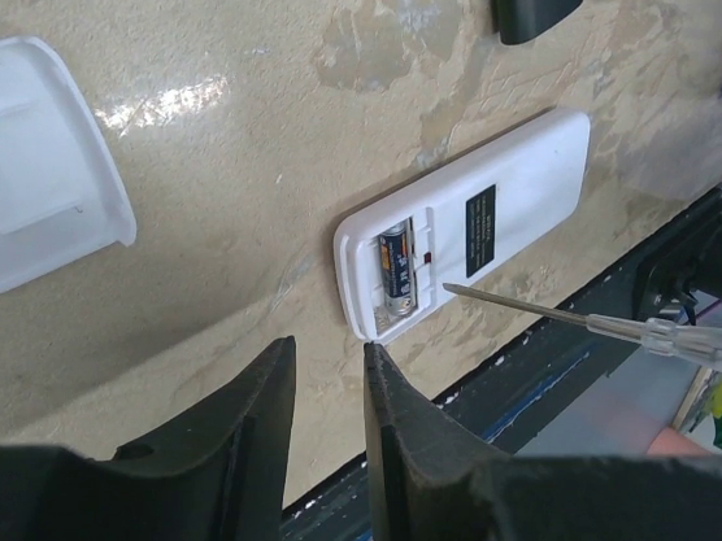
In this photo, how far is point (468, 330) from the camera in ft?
0.864

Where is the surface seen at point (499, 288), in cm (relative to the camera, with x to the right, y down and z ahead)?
(7.2, 0.9, 26.6)

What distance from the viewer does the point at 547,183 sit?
207 mm

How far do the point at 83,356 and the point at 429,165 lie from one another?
0.131 meters

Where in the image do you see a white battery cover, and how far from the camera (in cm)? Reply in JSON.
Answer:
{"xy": [17, 158], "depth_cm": 10.5}

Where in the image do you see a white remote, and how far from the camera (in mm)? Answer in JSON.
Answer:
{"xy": [485, 217], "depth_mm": 191}

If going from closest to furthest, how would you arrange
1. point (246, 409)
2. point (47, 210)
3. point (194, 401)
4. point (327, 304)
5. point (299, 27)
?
point (246, 409), point (47, 210), point (299, 27), point (194, 401), point (327, 304)

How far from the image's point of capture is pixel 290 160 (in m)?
0.150

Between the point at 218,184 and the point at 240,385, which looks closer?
the point at 240,385

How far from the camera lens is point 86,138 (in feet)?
0.365

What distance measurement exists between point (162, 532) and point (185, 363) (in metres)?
0.112

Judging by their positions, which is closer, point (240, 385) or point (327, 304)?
point (240, 385)

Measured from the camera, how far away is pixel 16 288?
0.387 ft

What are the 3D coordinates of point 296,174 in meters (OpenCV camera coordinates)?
(-0.020, -0.029, 0.154)

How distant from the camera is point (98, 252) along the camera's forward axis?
126mm

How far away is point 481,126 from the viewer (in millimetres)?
199

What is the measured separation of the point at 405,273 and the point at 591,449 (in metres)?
0.431

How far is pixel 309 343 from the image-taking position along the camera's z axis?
0.191 metres

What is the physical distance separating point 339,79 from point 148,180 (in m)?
0.062
